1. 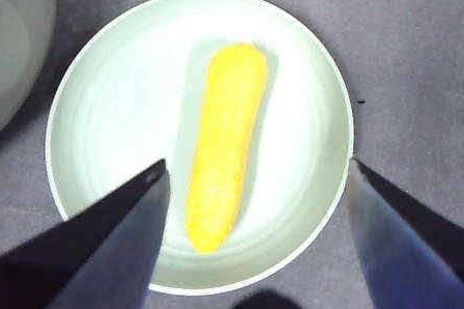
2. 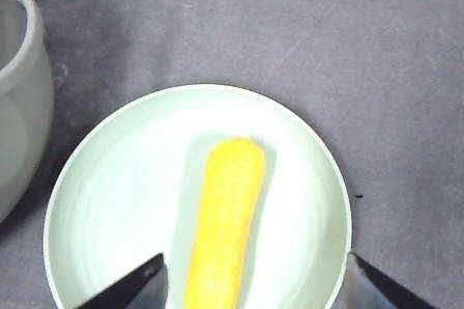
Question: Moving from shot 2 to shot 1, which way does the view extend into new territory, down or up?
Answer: down

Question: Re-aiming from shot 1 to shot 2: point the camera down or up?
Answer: up

